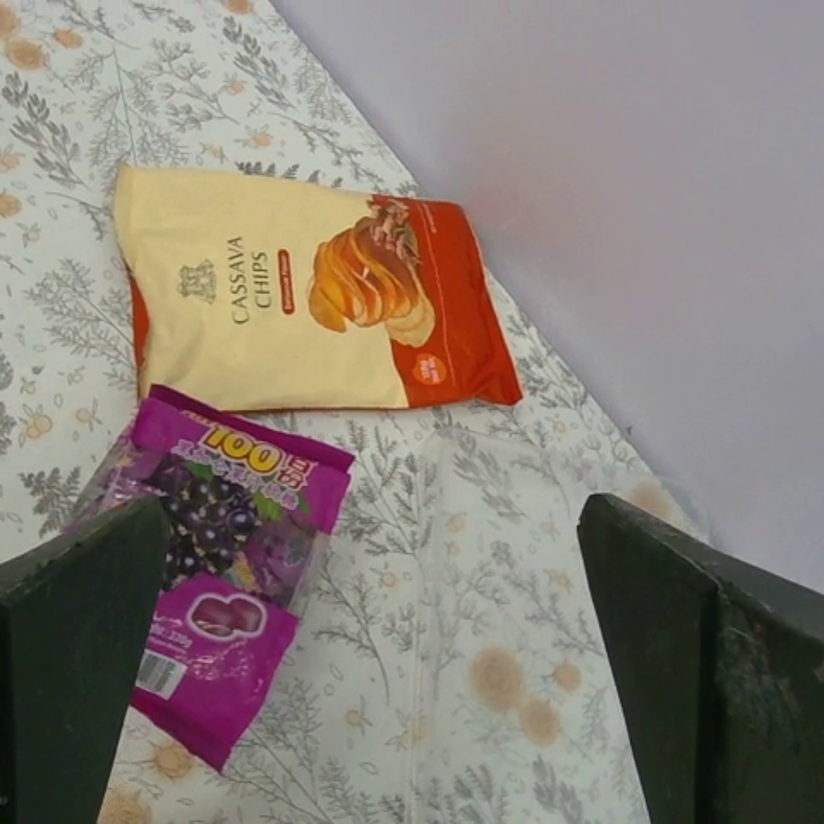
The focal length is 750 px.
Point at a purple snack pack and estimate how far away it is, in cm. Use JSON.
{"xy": [244, 481], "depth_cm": 40.5}
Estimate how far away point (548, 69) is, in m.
0.53
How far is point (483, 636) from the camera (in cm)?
50.0
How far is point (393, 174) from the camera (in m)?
0.65
